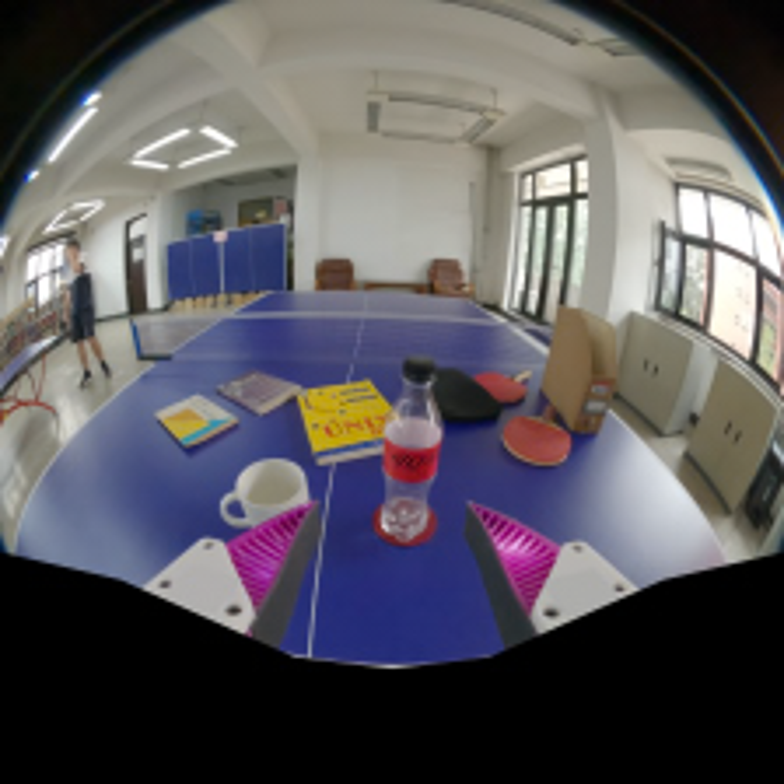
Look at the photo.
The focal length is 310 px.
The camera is 347 mm above the table.
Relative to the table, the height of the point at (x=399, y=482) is 117 mm.
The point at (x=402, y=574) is 0 mm above the table.
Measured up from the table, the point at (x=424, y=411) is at 198 mm.
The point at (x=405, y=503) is 81 mm above the table.
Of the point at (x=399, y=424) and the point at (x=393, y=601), the point at (x=399, y=424) is higher.
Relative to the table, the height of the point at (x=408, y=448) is 163 mm.
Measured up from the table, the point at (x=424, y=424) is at 187 mm.
